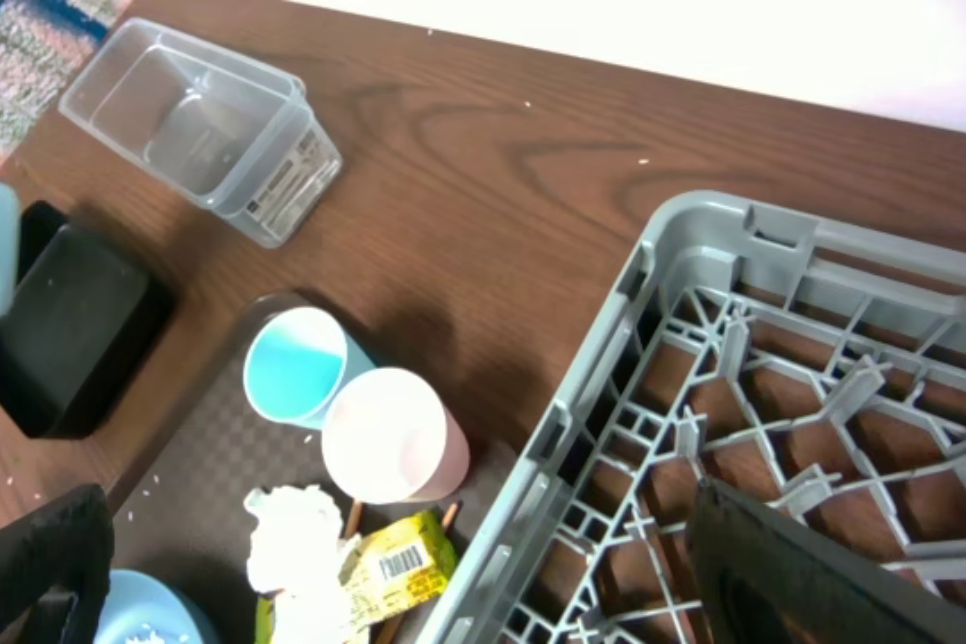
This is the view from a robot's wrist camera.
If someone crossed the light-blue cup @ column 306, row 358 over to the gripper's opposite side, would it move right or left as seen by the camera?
right

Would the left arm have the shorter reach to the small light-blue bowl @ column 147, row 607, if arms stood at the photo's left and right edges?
yes

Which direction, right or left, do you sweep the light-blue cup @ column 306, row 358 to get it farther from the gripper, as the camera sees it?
left

